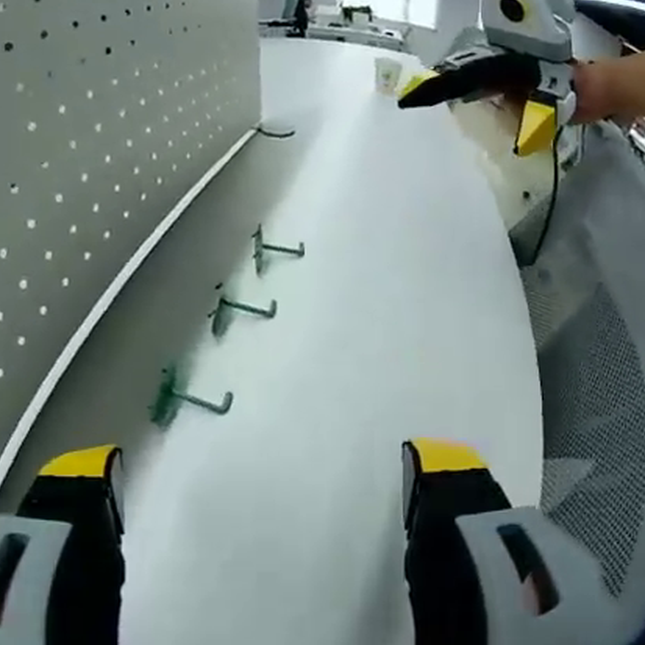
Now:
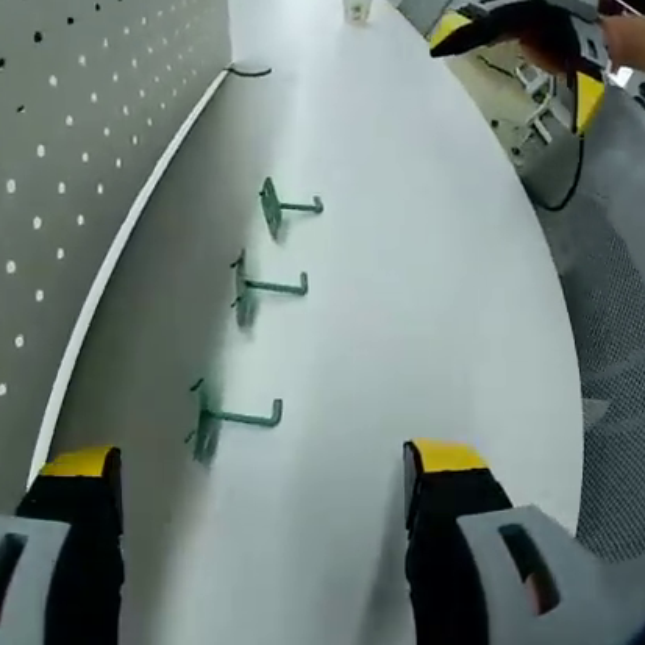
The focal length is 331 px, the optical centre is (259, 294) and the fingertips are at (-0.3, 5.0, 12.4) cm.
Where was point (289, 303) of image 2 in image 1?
[259, 322]
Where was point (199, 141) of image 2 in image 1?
[213, 193]
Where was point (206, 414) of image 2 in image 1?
[171, 393]
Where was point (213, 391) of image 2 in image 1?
[181, 376]
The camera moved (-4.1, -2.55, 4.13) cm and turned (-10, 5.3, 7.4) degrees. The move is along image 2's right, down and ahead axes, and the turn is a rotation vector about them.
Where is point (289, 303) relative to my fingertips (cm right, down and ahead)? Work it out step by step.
Match in image 1: (259, 322)
Lens distortion: small
Without the rotation = (259, 322) rotated by (10, -5.3, -7.4) degrees = (228, 266)
Disparity in x = 228 - 289 = -61 px
Pixels from centre = 228 - 259 = -31 px
Depth = (focal length * move right - pixels from centre * move ahead) / disparity = (331 * (-4.1) - (-31) * 4.13) / (-61) = (-1357.1 - (-128.03)) / (-61) = -1229.07 / (-61) = 20.1 cm
Right of the camera = (x - centre x) * depth / focal length = (289 - 259) * 20.1 / 331 = 1.8 cm
Down from the camera = (y - centre y) * depth / focal length = (303 - 294) * 20.1 / 331 = 0.5 cm
From the fingertips = (right, down, depth) - fingertips = (1.8, 0.5, 20.1) - (-0.3, 5.0, 12.4) = (2.1, -4.5, 7.7) cm
Would the fingertips close on that exact spot? no
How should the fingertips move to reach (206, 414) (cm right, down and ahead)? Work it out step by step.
Match in image 1: (171, 393)
Lens distortion: small
Without the rotation = (171, 393) rotated by (10, -5.3, -7.4) degrees = (151, 347)
Disparity in y = 347 - 414 = -67 px
Pixels from centre = 347 - 294 = 53 px
Depth = (focal length * move down - pixels from centre * move ahead) / disparity = (331 * (-2.55) - 53 * 4.13) / (-67) = (-844.05 - 218.89) / (-67) = -1062.94 / (-67) = 15.9 cm
Right of the camera ≈ -2.7 cm
Down from the camera ≈ 6.0 cm
From the fingertips = (right, down, depth) - fingertips = (-2.7, 6.0, 15.9) - (-0.3, 5.0, 12.4) = (-2.4, 1.0, 3.5) cm
Would the fingertips close on that exact spot? no
